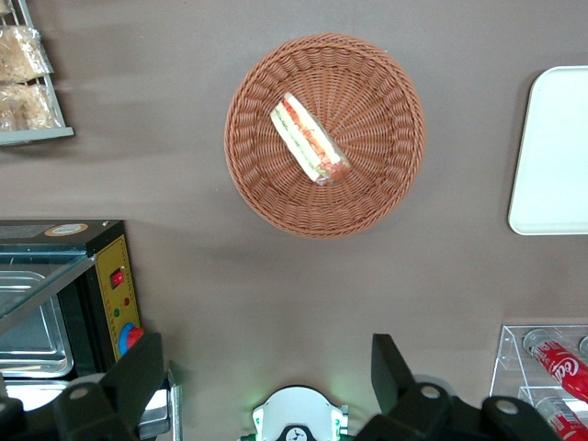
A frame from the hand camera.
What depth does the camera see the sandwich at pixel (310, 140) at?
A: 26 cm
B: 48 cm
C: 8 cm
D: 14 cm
B: 48 cm
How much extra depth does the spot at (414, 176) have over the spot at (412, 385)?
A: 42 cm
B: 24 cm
A: 42 cm
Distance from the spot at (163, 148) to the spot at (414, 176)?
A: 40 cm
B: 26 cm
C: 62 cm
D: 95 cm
A: 40 cm
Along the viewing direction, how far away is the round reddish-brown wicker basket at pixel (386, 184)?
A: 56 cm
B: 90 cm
A: 56 cm
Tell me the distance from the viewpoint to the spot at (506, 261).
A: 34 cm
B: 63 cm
B: 63 cm
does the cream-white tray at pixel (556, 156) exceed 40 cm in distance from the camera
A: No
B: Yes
B: Yes
